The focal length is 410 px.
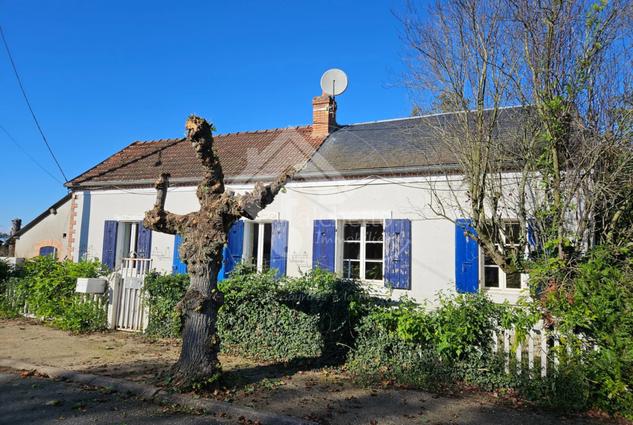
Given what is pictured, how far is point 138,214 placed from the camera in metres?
11.1

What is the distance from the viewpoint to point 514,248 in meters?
5.84

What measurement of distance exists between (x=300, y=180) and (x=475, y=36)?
481 cm

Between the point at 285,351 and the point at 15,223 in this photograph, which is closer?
the point at 285,351

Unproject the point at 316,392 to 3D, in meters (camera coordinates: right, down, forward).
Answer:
(0.00, 2.15, 4.96)

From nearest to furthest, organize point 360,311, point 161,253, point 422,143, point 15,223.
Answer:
point 360,311 < point 422,143 < point 161,253 < point 15,223

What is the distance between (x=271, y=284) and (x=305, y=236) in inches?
111

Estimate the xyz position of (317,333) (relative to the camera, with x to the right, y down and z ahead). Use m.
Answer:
(0.02, 1.75, 6.01)

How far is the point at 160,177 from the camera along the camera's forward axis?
591 centimetres

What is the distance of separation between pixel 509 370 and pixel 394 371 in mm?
1381

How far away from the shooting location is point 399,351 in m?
5.46

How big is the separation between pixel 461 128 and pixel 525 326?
2.94 m

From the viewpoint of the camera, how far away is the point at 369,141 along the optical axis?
10266 mm

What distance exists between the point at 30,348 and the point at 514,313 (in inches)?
289

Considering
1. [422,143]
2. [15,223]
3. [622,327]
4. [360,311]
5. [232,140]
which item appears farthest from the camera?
[15,223]

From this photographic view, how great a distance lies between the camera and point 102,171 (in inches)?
500

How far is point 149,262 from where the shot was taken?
10.6 metres

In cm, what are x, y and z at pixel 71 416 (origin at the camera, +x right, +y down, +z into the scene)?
(-251, 208, 424)

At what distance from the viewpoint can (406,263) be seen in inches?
318

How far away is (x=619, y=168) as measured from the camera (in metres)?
4.93

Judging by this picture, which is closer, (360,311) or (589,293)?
(589,293)

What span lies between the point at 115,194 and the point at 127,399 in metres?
8.21

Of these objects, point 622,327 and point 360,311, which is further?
point 360,311
